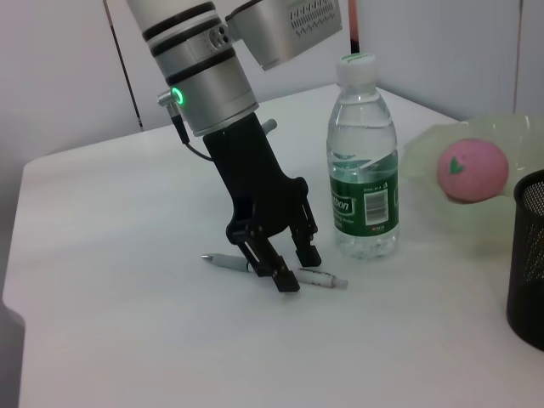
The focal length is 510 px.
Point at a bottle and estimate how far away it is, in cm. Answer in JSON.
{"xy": [363, 162], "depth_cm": 42.0}
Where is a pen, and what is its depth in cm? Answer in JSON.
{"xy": [316, 277], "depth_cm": 46.0}
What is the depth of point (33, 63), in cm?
79.7
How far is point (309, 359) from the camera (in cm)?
37.9
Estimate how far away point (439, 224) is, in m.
0.51
